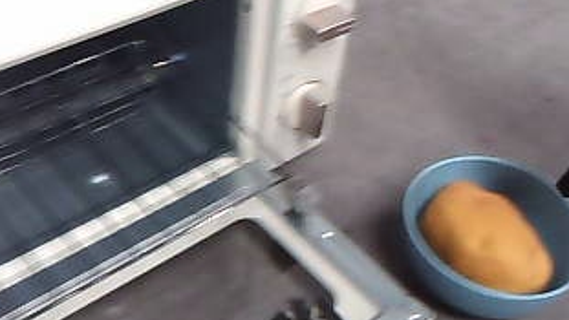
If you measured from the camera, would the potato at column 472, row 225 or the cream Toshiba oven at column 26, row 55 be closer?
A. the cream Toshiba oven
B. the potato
A
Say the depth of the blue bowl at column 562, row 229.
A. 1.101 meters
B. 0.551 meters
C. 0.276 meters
B
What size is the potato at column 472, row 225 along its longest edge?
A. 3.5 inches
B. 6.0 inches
A
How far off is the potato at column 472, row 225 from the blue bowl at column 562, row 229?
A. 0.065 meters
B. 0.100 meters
A
